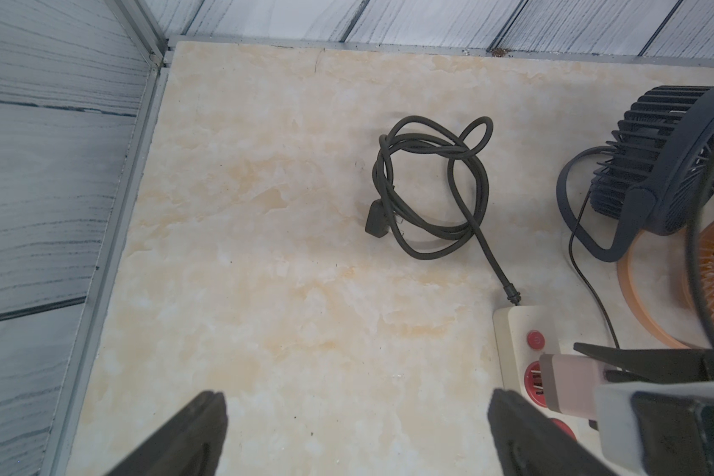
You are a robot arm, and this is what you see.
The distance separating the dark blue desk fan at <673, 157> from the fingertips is 31.1 centimetres.
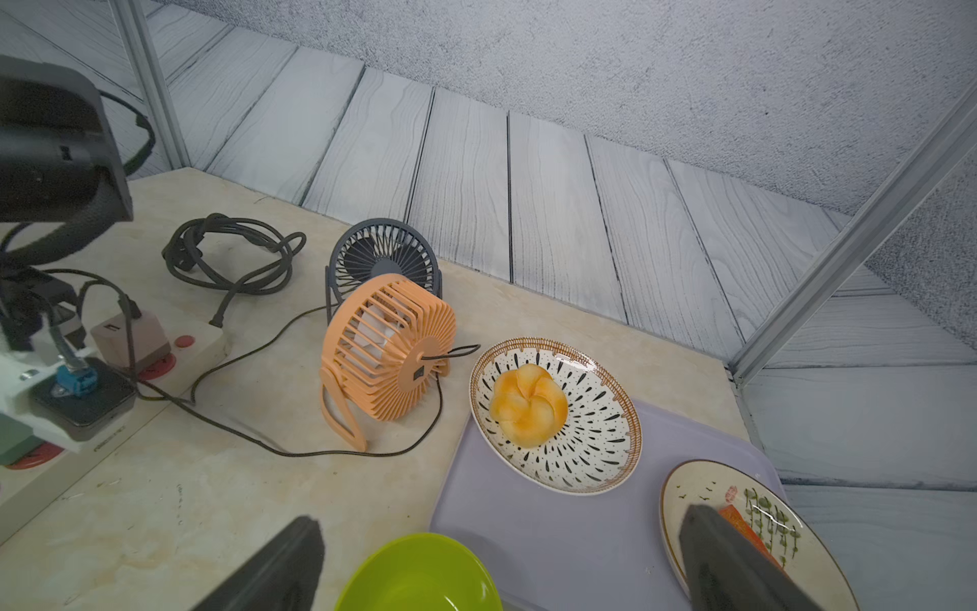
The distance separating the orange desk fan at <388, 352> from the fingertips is 21.2 centimetres.
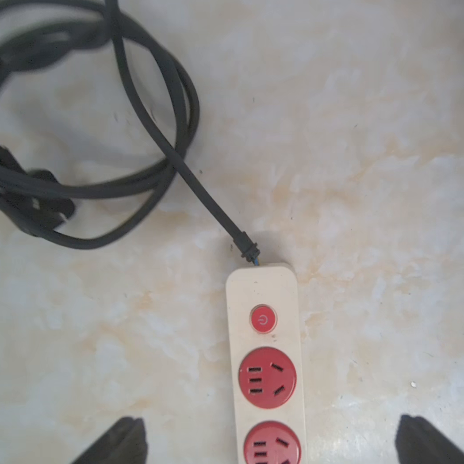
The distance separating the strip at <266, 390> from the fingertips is 9.4 centimetres.
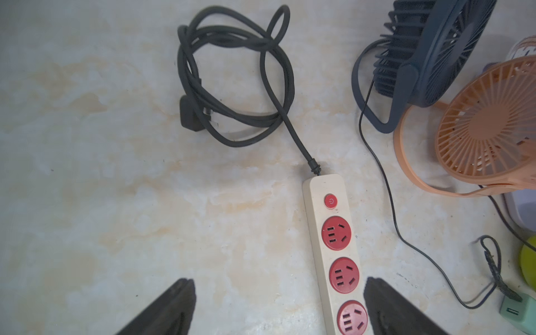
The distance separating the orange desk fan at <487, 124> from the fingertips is 28.3 centimetres.
